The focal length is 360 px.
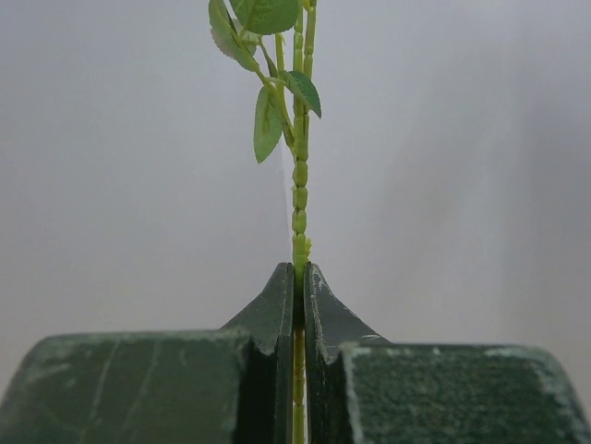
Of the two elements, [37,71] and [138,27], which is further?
[138,27]

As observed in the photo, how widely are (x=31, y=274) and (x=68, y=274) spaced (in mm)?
33

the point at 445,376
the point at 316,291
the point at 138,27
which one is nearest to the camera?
the point at 445,376

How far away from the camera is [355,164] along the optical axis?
48.7 centimetres

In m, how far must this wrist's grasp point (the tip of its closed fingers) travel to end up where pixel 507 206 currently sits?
0.336

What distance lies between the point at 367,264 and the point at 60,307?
366mm

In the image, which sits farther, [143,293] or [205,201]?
[205,201]

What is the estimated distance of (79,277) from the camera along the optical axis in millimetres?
405

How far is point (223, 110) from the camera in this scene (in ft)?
1.676

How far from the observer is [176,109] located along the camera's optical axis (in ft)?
1.538

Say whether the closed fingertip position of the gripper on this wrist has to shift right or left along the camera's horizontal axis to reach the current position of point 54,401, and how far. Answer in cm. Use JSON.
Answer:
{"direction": "left", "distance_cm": 2.0}

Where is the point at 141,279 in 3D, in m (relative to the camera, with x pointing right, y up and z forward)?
(-0.199, -0.064, 0.447)

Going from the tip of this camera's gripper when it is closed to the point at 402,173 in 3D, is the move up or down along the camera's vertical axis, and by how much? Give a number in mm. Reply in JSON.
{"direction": "up", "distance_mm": 84}

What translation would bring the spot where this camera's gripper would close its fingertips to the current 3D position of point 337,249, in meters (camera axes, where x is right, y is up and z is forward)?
(0.051, -0.013, 0.371)

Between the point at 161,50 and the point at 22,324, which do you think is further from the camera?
the point at 161,50

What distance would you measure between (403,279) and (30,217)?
42.3cm

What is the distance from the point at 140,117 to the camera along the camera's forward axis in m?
0.442

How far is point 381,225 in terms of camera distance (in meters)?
0.466

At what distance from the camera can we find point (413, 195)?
1.427ft

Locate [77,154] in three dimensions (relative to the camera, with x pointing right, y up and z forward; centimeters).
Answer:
(-25.3, 8.1, 40.2)

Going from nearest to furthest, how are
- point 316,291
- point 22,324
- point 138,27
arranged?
point 316,291 < point 22,324 < point 138,27

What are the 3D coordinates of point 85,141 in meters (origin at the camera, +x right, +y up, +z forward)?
(-0.246, 0.098, 0.407)

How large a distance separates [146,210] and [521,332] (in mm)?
461

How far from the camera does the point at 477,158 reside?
40.2 cm

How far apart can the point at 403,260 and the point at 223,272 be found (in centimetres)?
24.8

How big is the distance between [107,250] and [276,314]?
39.9cm

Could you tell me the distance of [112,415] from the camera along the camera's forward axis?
0.030 m
